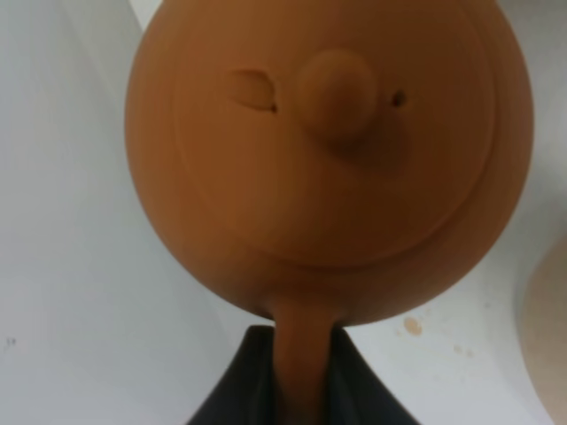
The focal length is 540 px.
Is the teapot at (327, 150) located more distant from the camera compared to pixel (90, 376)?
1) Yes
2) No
2)
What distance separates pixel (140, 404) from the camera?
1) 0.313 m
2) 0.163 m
1)
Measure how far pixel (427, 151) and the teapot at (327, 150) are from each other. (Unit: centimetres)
1.8 cm
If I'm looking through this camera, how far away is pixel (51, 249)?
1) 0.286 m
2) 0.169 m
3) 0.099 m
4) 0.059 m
1)
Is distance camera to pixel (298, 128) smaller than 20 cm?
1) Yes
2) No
1)
